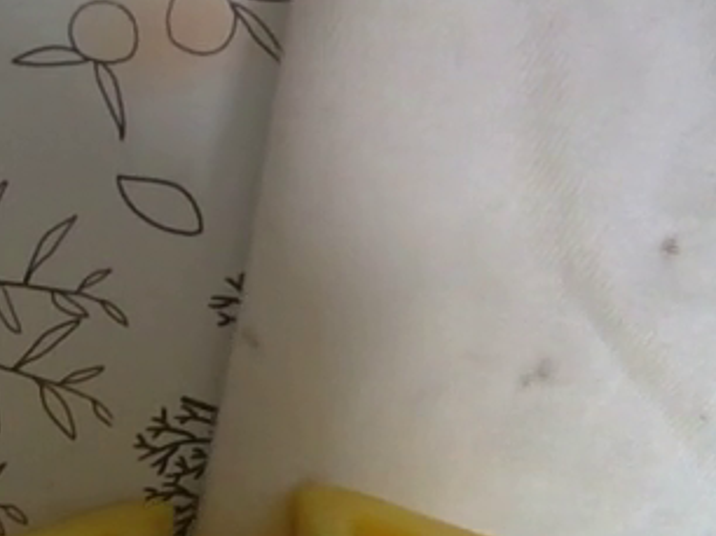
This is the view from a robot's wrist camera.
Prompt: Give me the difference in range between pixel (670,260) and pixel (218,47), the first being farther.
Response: 24 mm

